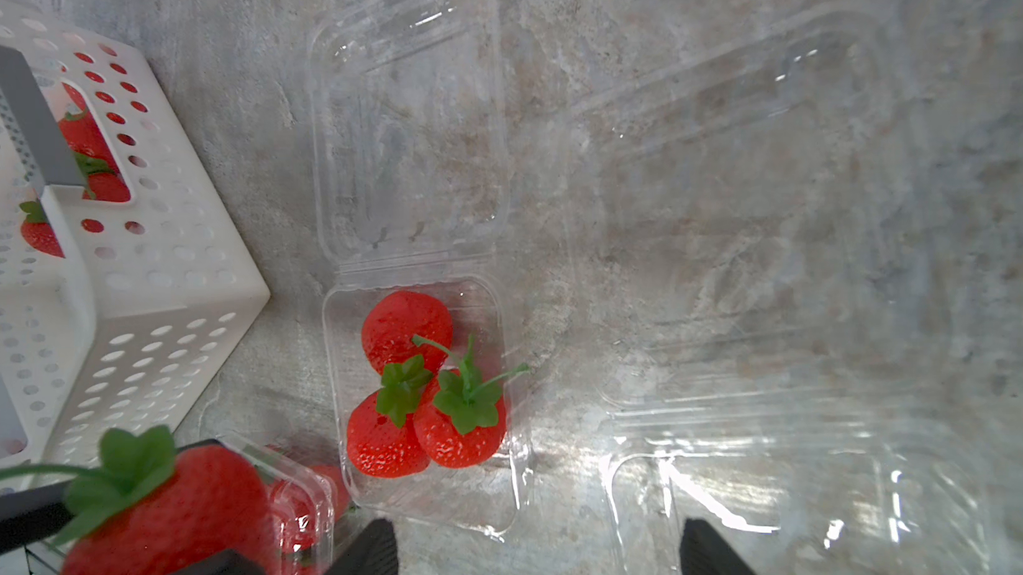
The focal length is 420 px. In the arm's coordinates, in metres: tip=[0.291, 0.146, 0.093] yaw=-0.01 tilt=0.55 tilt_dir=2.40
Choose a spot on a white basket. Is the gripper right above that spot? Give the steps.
White basket: at (110, 330)
Going straight down, the gripper lands at: (633, 415)
Gap right in the image ≈ -0.220 m
Gap up in the image ≈ 0.028 m
Image right, in the arm's axes = (cos(yaw), sin(yaw)) = (cos(-0.01), sin(-0.01)) = (1.000, -0.010)
Image up, in the arm's axes = (-sin(yaw), cos(yaw)) = (0.010, 1.000)
Move = gap right × image right + gap up × image up = -0.220 × (1.000, -0.010) + 0.028 × (0.010, 1.000) = (-0.220, 0.030) m
New position = tip + move = (0.291, 0.146) + (-0.220, 0.030) = (0.071, 0.176) m
Distance to move = √((-0.220)² + 0.030²) = 0.222 m
Lined up (within 0.02 m)? 0.222 ≥ 0.02, so no
